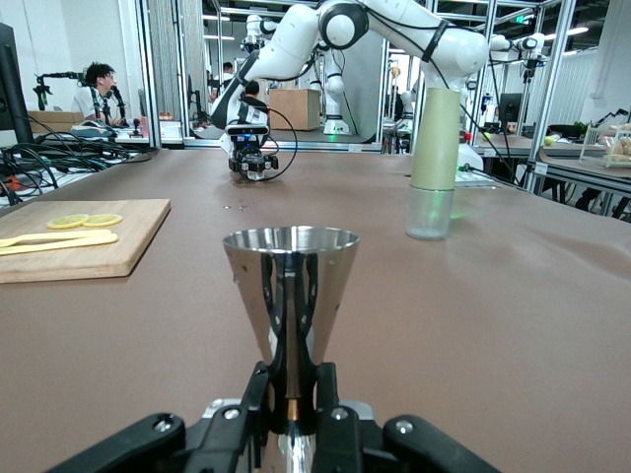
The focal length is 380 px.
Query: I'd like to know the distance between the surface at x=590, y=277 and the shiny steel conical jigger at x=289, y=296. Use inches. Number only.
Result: 20.8
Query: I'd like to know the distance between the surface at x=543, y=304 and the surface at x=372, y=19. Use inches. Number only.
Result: 34.9
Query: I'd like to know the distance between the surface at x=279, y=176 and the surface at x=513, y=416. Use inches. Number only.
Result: 37.6
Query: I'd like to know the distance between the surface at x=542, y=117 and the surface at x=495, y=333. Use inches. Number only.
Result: 68.1
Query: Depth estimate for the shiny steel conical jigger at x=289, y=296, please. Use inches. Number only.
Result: 4.6
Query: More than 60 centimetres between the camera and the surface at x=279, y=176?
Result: yes
